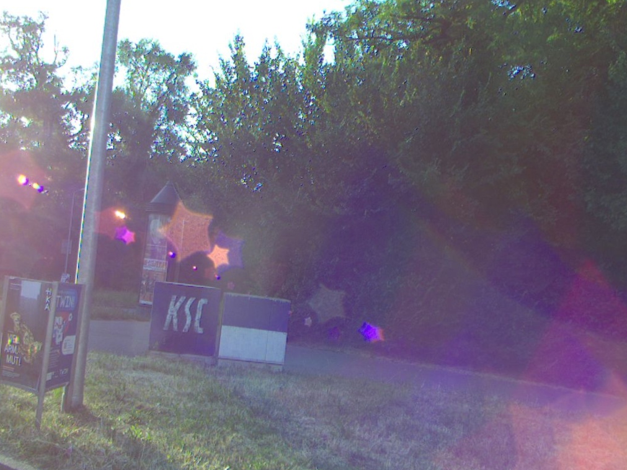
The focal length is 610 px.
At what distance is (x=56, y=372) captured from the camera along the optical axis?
4.93 meters

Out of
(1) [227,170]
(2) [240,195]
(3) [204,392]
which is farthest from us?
(2) [240,195]

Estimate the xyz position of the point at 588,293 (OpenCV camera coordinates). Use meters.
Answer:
(6.27, 1.34, 14.55)

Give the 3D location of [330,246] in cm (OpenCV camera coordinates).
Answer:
(45, 33, 1754)

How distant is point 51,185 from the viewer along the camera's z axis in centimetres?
4659

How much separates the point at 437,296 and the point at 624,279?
13.9 feet

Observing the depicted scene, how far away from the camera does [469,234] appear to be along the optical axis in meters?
15.3

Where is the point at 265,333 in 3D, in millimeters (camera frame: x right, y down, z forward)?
(-827, 1629, 10363)

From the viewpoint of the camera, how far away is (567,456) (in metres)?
6.18

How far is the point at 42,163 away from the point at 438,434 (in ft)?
156

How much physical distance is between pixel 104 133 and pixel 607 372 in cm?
1276

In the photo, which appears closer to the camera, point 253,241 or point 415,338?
point 415,338

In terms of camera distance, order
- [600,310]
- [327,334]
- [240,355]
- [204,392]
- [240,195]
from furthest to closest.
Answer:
[240,195]
[327,334]
[600,310]
[240,355]
[204,392]

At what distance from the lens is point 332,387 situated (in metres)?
8.81

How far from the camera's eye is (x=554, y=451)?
6.41m

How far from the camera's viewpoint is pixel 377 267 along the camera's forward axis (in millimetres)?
16998

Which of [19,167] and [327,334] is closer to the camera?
[327,334]

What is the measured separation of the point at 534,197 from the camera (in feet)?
51.4

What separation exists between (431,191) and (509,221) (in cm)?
242

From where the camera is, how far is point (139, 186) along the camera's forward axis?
5502 cm

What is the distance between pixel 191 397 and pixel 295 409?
119 cm

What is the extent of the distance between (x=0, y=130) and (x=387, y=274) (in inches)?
1377

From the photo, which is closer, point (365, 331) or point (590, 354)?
point (590, 354)
